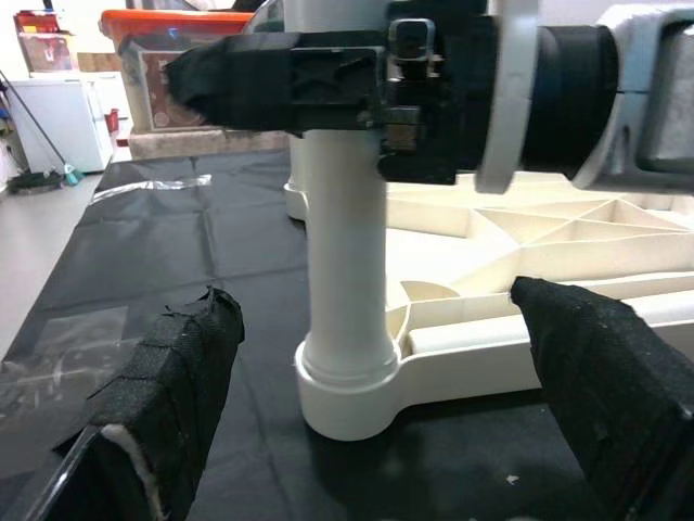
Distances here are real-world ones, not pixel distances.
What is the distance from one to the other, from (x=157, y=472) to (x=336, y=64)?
0.348ft

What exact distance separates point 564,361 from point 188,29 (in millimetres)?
1223

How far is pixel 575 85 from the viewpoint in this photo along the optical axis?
12.4 cm

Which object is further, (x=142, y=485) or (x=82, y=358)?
(x=82, y=358)

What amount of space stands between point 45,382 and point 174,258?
0.581 ft

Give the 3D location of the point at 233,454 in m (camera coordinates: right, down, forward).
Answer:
(-0.056, 0.093, 0.209)

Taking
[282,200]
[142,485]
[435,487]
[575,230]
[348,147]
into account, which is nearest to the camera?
[142,485]

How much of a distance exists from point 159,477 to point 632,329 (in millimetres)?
77

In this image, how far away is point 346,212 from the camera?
17.5cm

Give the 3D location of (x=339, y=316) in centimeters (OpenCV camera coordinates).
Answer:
(-0.5, 2.6, 19.8)

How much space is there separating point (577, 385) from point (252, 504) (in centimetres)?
15.6

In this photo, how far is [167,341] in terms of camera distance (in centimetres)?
7.4

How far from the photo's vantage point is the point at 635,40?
117 millimetres

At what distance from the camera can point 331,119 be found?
0.134 m

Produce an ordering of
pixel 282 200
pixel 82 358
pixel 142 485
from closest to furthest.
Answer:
pixel 142 485, pixel 82 358, pixel 282 200

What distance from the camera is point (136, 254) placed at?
430mm

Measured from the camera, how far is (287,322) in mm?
316

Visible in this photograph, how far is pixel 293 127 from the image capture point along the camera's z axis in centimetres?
14.3

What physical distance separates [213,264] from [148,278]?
0.183 feet

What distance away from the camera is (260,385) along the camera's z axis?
0.834ft

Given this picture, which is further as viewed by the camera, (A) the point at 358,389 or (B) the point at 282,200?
(B) the point at 282,200

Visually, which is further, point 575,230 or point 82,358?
point 575,230

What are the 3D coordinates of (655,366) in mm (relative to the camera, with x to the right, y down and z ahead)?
(44, 16, 64)
